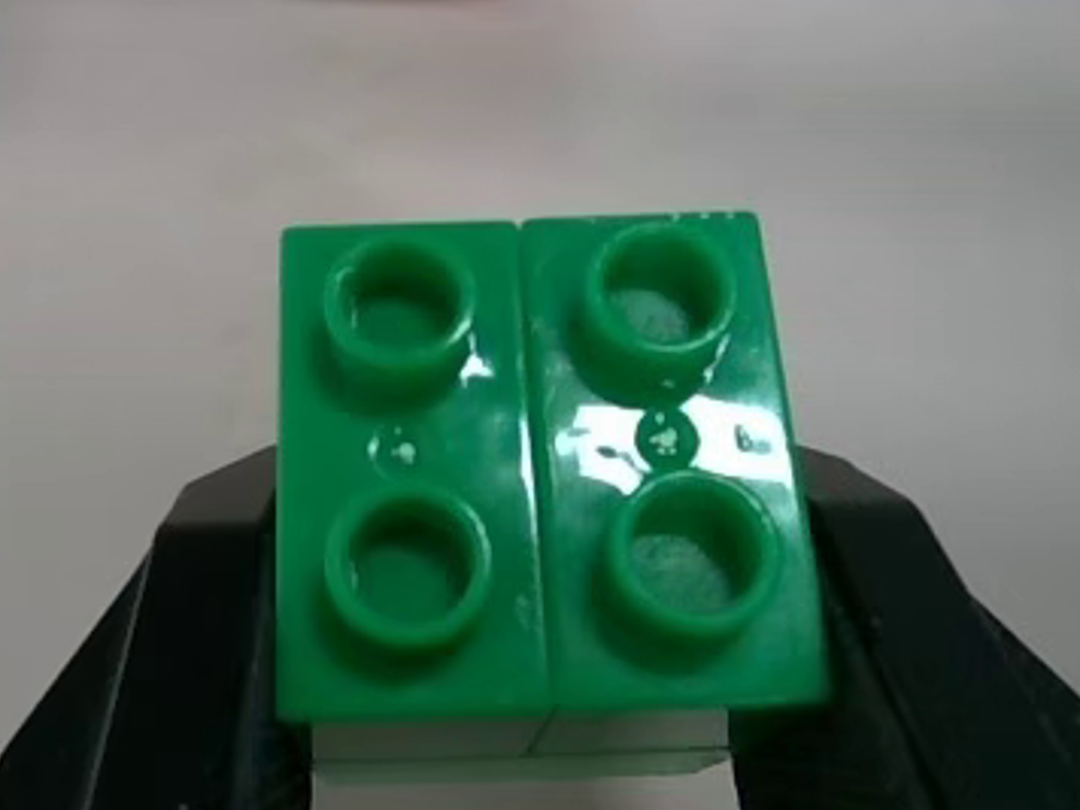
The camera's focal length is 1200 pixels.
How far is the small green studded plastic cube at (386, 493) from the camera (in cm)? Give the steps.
Actual size: about 1.6 cm
Endpoints: (281, 496), (530, 490)
Size in pixels = sqrt((530 - 281)^2 + (496 - 490)^2) = 249 px
Distance from the camera = focal length * actual size / size in pixels = 1200 * 1.6 / 249 = 7.7 cm
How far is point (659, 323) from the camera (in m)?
0.08
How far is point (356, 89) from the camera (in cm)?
16.4
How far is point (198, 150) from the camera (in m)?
0.16
